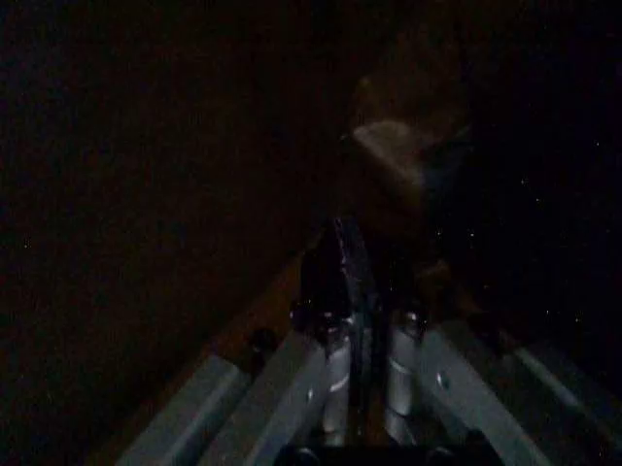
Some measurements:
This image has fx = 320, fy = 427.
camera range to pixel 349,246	0.120 metres
